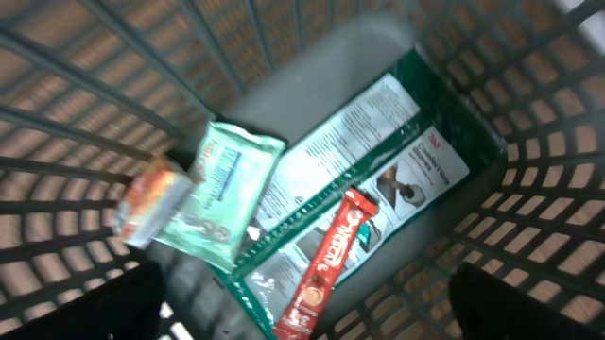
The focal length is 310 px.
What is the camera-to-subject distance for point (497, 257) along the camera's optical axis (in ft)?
0.726

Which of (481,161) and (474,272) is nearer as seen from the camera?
(474,272)

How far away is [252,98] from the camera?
1.010 feet

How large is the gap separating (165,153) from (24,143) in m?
0.124

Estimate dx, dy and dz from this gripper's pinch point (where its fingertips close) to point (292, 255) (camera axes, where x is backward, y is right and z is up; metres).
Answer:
(-0.200, -0.011, -0.048)

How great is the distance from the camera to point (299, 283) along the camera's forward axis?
11.35 inches

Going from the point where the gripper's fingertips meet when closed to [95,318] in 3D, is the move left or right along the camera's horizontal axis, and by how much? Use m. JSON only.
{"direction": "left", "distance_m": 0.046}

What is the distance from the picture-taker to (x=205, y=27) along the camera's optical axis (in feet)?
0.636

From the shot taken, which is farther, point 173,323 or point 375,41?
point 375,41

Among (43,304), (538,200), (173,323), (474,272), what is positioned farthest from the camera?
(173,323)

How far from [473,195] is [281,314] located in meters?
0.219

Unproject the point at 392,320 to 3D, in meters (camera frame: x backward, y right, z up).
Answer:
(-0.240, 0.069, -0.118)

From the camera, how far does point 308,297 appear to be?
28.5 cm

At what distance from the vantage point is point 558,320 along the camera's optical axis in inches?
2.37

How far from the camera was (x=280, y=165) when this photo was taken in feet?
0.987

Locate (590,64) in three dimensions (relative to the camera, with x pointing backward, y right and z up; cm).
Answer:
(-19.2, 18.0, 6.7)

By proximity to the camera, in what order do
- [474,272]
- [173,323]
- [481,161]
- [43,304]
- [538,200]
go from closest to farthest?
[474,272] → [43,304] → [538,200] → [173,323] → [481,161]

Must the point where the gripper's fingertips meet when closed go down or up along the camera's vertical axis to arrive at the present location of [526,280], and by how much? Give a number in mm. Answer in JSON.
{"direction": "down", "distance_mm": 35}

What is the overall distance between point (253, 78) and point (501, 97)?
223 mm

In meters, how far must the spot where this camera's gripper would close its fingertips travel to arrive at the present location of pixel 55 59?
0.157

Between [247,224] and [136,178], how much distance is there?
110mm

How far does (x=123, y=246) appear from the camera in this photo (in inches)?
11.19

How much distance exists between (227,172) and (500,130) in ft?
0.865

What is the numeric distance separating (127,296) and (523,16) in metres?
0.271

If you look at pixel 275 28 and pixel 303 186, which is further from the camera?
pixel 303 186

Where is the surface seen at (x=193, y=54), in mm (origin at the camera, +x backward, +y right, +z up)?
(-208, -76, 79)

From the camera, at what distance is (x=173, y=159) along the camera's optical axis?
29.9 cm
